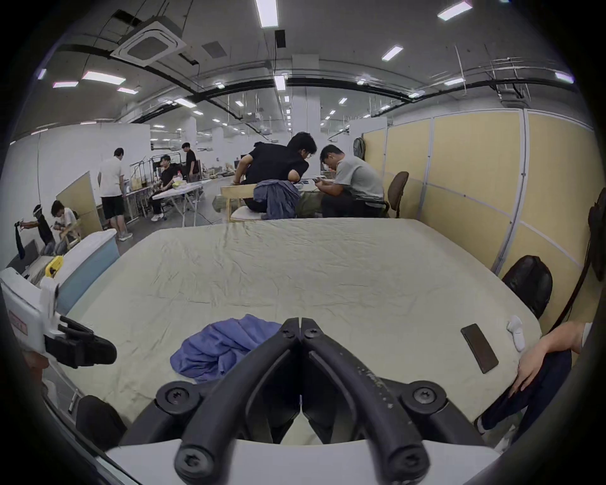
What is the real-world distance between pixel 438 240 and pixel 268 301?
0.961 metres

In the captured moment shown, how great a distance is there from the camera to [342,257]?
2.336 feet

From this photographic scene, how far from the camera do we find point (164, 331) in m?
0.365

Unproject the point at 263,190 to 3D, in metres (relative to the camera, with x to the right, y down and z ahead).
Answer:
(-0.259, -0.343, 1.124)

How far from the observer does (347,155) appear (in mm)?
1473

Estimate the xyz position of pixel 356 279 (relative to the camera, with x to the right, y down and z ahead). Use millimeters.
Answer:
(180, 124, 585)

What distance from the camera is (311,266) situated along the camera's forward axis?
660 mm

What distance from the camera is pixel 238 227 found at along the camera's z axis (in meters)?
1.031

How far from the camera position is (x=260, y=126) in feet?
19.900

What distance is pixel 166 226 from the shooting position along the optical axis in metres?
2.665

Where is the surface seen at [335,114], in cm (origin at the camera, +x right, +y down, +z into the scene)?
(129.9, -519.2, 597.7)

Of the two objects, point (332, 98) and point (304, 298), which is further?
point (332, 98)

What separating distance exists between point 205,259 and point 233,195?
60.4 cm

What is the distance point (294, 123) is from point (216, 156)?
3554mm

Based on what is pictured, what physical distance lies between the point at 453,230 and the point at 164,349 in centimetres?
175.2

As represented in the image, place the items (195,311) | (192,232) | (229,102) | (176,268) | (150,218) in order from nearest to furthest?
(195,311) < (176,268) < (192,232) < (150,218) < (229,102)

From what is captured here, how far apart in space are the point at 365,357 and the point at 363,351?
0.048ft

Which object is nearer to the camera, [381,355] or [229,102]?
[381,355]

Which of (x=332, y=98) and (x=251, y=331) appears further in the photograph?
(x=332, y=98)

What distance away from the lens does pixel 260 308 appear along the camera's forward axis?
18.88 inches

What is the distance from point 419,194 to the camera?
150.2cm

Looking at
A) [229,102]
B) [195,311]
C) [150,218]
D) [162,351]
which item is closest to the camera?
[162,351]

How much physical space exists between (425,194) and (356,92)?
6564 millimetres
